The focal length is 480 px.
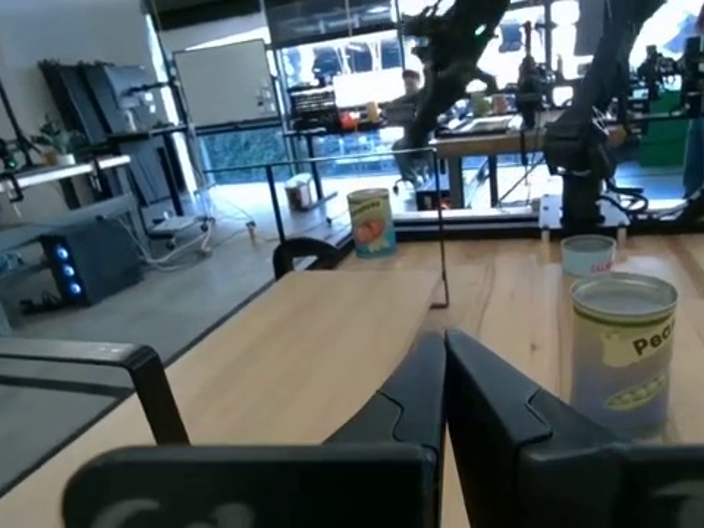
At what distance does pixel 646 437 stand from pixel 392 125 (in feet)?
12.263

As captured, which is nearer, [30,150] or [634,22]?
[634,22]

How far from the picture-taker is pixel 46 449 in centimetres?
181.3

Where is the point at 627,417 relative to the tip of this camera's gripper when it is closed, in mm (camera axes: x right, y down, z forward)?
(164, 83, 192)

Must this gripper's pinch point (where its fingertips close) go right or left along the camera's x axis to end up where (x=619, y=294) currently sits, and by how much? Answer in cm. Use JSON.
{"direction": "right", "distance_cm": 16.2}

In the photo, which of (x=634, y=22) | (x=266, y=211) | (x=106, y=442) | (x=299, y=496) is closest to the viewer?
(x=299, y=496)

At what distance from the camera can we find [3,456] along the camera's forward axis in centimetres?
181.7

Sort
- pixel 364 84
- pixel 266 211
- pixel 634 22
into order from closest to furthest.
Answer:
pixel 634 22 → pixel 364 84 → pixel 266 211

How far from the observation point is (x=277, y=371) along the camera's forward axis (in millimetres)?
388

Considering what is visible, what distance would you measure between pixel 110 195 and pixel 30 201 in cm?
48.0

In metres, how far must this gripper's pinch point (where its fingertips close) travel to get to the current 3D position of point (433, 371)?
0.027

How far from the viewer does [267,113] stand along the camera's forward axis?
175.34 inches

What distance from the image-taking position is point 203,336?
2456mm

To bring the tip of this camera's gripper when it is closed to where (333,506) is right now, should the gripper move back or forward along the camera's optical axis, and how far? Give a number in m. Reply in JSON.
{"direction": "back", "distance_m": 0.071}

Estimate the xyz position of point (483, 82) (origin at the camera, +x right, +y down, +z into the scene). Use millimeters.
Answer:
(153, -211, 541)

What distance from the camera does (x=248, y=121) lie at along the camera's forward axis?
177.49 inches

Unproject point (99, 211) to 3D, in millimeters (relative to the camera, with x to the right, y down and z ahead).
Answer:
(-1633, -337, 3250)

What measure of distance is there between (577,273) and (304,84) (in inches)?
156.91

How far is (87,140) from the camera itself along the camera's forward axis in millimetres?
3686

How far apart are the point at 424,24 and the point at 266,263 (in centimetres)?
288.1

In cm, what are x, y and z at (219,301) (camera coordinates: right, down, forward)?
(-74.8, 21.5, 279.5)

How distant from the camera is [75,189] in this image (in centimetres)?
351.0

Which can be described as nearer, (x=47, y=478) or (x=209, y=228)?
(x=47, y=478)

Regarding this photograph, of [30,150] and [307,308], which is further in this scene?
[30,150]

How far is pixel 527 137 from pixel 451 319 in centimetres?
155.1

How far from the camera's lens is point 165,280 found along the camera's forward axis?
3.293 meters

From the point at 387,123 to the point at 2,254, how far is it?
2682 millimetres
